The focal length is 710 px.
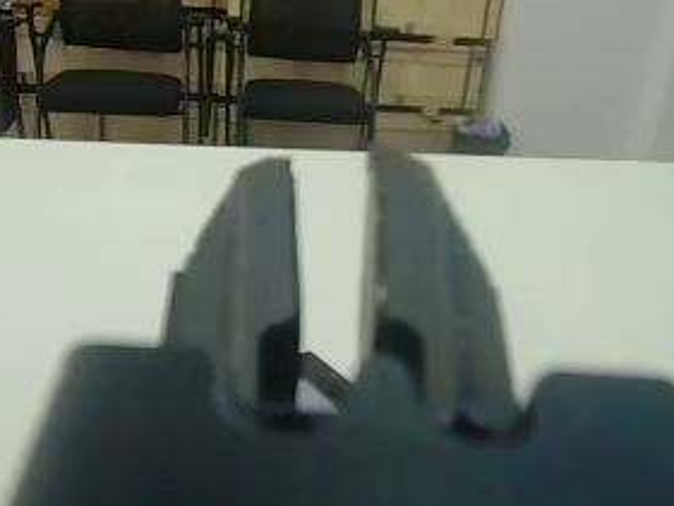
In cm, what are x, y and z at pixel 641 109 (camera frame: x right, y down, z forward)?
(123.9, -58.7, 288.0)

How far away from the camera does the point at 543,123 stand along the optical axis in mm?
2879

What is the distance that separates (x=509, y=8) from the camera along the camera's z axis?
2.697 m

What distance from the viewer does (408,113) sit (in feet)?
9.258

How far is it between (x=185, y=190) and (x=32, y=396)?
10.19 inches

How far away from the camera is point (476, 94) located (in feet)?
9.290

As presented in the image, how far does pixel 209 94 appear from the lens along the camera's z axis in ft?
8.384

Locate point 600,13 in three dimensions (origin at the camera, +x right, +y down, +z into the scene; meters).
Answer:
(1.024, -0.933, 2.732)

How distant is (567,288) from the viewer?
43.6 cm

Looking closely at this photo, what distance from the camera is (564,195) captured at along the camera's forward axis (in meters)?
0.601

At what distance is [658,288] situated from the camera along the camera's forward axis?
17.60 inches

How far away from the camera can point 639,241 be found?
520 mm

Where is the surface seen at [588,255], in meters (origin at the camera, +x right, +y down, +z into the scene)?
(0.172, 0.001, 0.486)

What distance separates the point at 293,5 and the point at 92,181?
1999mm

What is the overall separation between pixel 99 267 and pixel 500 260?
250 mm

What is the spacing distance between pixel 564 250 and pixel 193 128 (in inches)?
89.71
